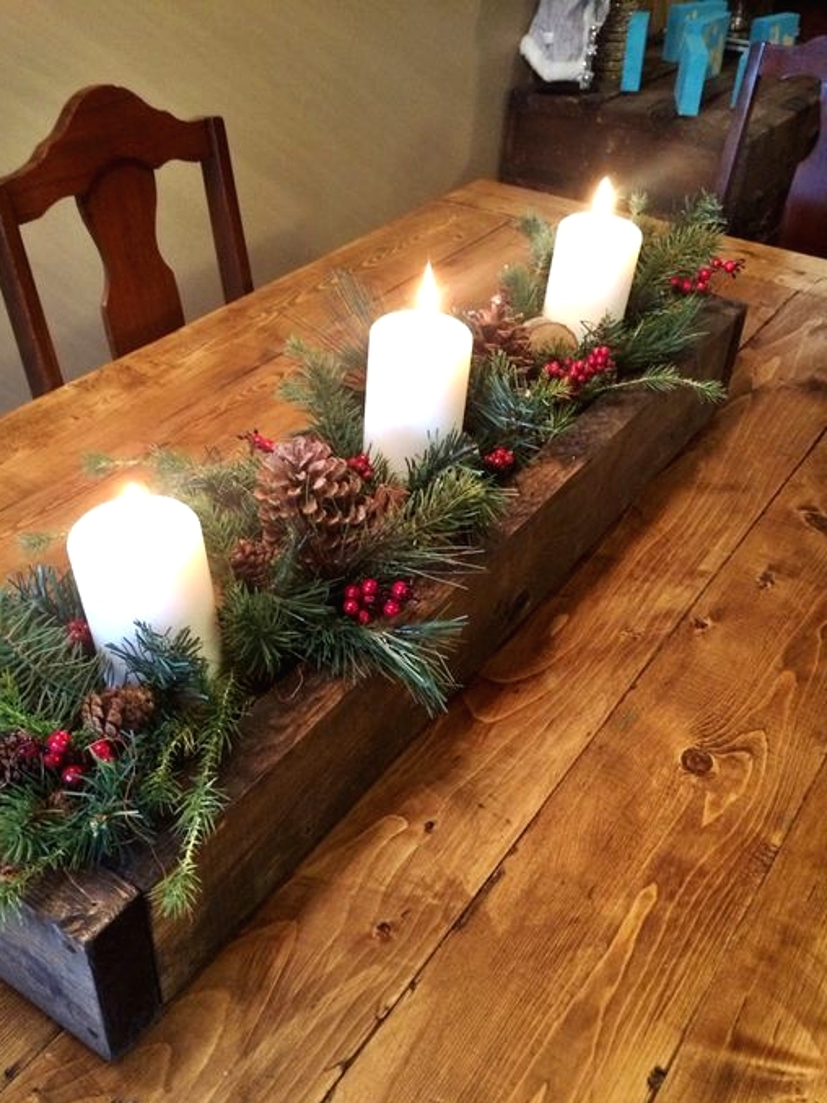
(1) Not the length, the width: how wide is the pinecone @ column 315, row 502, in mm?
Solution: ~79mm
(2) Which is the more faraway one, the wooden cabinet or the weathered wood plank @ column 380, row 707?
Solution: the wooden cabinet
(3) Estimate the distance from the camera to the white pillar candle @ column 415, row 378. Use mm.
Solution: ~1035mm
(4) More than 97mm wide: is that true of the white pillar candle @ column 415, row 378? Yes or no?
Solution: no
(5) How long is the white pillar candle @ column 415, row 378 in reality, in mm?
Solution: ~144mm
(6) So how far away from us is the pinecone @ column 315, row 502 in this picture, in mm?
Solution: ~949mm
